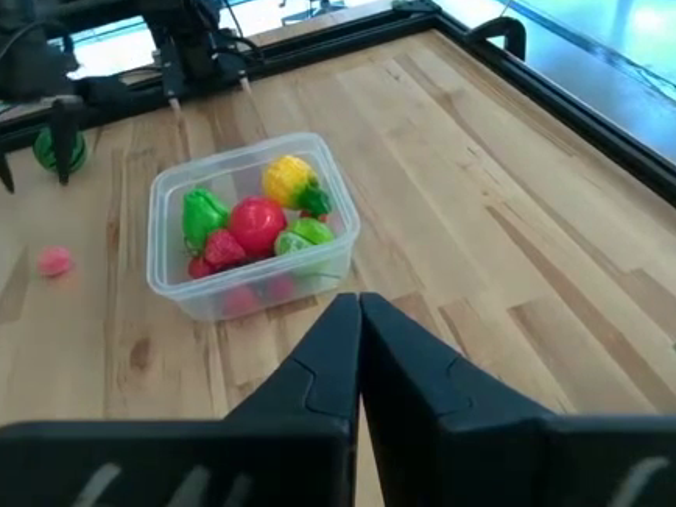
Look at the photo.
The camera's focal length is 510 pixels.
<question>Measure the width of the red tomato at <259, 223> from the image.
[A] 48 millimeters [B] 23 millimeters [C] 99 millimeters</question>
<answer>A</answer>
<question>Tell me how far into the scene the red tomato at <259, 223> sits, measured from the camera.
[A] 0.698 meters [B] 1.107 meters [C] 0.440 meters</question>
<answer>C</answer>
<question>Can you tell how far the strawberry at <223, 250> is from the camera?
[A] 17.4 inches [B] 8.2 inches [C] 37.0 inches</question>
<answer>A</answer>
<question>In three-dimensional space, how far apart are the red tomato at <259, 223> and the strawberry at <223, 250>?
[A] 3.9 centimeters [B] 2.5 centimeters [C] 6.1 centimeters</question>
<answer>A</answer>
